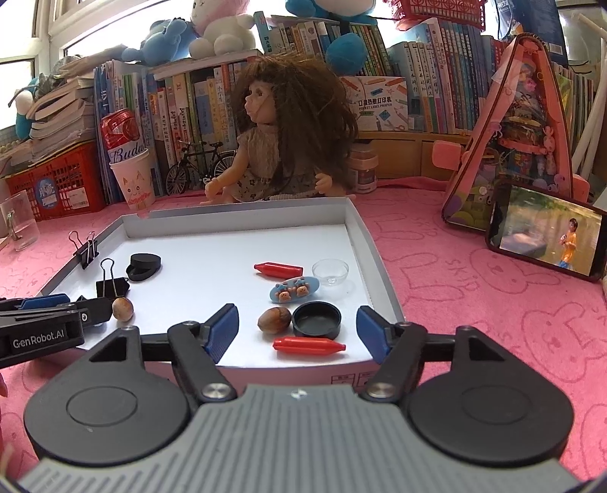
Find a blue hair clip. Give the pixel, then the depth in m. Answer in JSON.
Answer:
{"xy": [295, 290], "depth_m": 0.216}

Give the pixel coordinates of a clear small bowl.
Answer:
(331, 271)

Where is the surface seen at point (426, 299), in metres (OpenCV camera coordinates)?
(0.102, 0.047, 0.210)

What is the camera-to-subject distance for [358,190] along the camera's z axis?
42.2cm

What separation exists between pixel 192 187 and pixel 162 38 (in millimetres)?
322

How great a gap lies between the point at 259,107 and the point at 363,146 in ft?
0.56

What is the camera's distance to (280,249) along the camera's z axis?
29.0 centimetres

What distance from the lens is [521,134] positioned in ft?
0.76

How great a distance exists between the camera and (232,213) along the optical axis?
0.33m

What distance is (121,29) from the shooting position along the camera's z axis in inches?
19.62

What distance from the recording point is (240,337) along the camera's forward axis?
0.19 m

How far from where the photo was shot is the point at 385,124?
1.432 ft

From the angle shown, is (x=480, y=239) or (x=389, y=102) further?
(x=389, y=102)

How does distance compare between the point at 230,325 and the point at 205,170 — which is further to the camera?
the point at 205,170

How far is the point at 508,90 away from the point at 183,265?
1.279 ft

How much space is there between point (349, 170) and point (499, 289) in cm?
26.9

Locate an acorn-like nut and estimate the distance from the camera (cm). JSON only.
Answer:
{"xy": [273, 321], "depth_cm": 18.4}

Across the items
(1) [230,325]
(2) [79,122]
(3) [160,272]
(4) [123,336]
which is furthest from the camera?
(2) [79,122]

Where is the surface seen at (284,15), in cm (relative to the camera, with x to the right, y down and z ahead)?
(-2.9, -42.1, 40.2)

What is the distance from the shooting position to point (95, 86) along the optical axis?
0.39m
